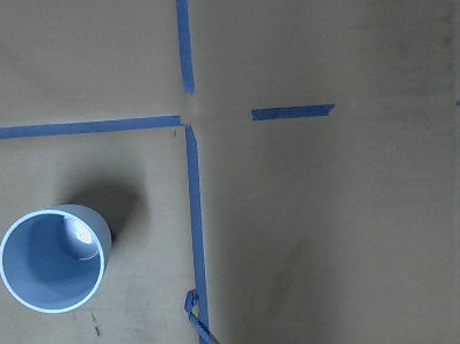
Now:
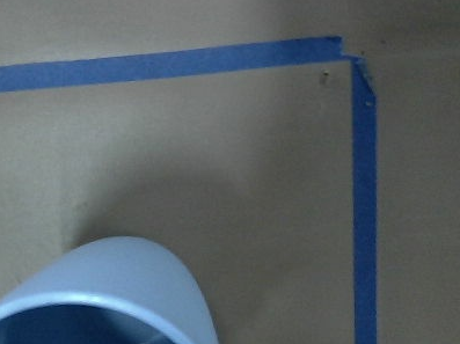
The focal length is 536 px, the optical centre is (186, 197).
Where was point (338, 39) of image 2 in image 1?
[179, 117]
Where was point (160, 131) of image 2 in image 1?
[101, 155]
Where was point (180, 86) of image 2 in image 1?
[110, 135]
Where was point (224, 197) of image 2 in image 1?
[130, 186]
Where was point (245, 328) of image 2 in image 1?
[140, 249]
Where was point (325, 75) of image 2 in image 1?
[174, 132]
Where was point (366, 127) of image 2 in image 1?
[193, 155]
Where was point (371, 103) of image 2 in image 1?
[195, 145]
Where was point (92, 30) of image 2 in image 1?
[72, 111]
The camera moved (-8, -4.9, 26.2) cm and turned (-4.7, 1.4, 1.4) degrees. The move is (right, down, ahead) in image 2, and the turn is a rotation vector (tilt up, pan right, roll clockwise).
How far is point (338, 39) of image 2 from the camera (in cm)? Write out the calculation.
Same point in image 1: (179, 117)
Lens distortion: small
Corrected for the turn = (179, 117) rotated by (4.7, -1.4, -1.4) degrees = (163, 72)
Disparity in x = 163 − 338 = -175 px
Pixels from centre = 163 − 186 = -23 px
Depth = (focal length × move right − pixels from centre × move ahead) / disparity = (536 × (-8) − (-23) × 26.2) / (-175) = (-4288 − (-602.6)) / (-175) = -3685.4 / (-175) = 21.1 cm
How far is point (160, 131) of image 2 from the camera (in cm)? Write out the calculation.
Same point in image 1: (101, 155)
Lens distortion: small
Corrected for the turn = (101, 155) rotated by (4.7, -1.4, -1.4) degrees = (85, 112)
Disparity in x = 85 − 160 = -75 px
Pixels from centre = 85 − 186 = -101 px
Depth = (focal length × move right − pixels from centre × move ahead) / disparity = (536 × (-8) − (-101) × 26.2) / (-75) = (-4288 − (-2646.2)) / (-75) = -1641.8 / (-75) = 21.9 cm
